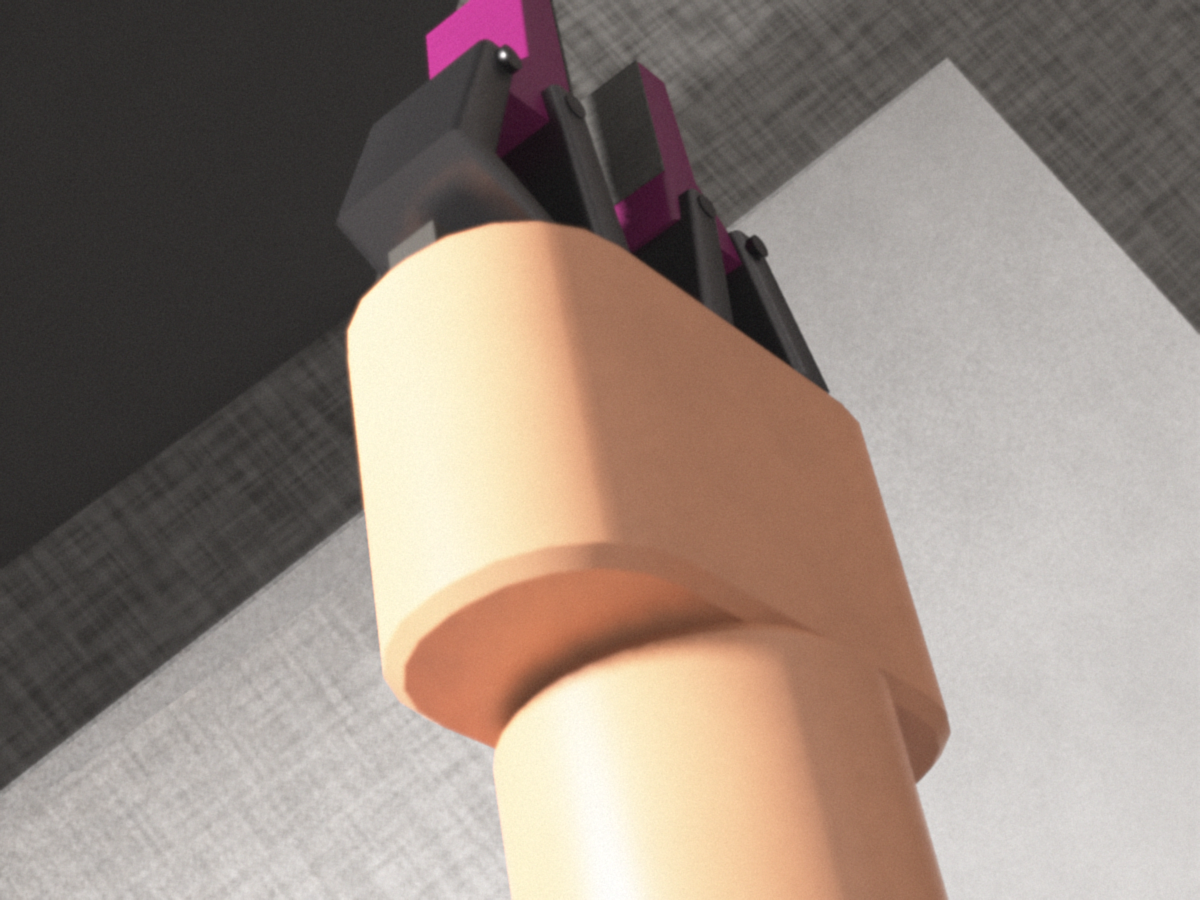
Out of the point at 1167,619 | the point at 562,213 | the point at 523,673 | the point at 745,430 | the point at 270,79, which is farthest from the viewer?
the point at 270,79

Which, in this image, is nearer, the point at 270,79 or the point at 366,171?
the point at 366,171

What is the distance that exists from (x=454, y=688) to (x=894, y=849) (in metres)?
0.06

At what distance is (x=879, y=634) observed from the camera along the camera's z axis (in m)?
0.28

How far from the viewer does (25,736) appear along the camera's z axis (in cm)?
131.2

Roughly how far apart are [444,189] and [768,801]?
10.2 centimetres

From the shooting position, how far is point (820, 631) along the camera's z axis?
0.881 feet

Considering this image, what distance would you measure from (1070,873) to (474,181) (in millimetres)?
462

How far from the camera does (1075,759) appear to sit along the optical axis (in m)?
0.69

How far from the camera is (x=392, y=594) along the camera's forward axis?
9.98 inches

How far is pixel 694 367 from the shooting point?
0.919 ft

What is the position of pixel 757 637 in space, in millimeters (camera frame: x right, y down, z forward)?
(20, 23, 253)

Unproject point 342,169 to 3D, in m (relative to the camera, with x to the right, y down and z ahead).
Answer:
(-0.147, -0.160, 1.160)

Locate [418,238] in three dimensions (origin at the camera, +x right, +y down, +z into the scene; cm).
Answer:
(-2.5, -3.0, 28.3)

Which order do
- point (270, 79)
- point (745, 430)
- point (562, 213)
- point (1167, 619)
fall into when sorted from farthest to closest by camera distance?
point (270, 79) > point (1167, 619) > point (562, 213) > point (745, 430)

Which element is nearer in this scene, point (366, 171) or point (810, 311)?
point (366, 171)

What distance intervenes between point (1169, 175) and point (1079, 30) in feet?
0.47

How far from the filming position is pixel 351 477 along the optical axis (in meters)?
1.41

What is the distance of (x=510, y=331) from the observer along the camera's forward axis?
0.860ft

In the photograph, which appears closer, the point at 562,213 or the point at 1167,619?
the point at 562,213

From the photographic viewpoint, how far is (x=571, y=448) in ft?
0.82

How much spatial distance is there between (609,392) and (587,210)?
5.4cm

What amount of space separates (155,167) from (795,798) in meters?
0.77
